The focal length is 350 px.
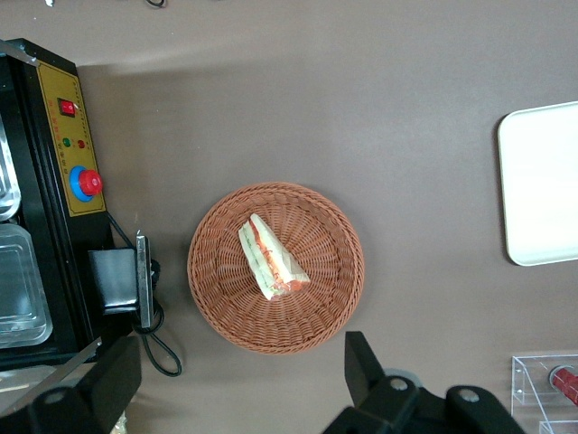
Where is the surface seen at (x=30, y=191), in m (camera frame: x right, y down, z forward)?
(-0.372, -0.043, 0.496)

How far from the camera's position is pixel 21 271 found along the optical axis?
55.4 cm

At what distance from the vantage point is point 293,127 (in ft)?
1.963

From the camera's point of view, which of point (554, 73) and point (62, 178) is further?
point (554, 73)

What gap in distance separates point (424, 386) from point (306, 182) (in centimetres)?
43.9

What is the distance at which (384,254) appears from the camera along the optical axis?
62.2 centimetres

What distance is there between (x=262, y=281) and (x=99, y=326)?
0.281 m

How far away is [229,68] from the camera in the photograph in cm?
58.9

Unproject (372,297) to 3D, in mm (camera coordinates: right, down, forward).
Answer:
(147, 138, 633)

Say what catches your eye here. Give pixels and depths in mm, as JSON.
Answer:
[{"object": "basket", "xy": [218, 299], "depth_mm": 617}]

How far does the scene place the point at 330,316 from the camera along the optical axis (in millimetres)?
601

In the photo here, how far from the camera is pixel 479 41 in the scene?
56.7cm

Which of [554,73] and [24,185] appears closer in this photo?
[24,185]

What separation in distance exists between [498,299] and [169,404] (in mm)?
649

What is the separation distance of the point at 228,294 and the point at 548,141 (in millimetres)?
605

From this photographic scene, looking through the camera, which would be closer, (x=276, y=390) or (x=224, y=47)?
(x=224, y=47)

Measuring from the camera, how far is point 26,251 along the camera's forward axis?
1.791 ft

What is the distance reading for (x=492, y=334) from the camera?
0.632m
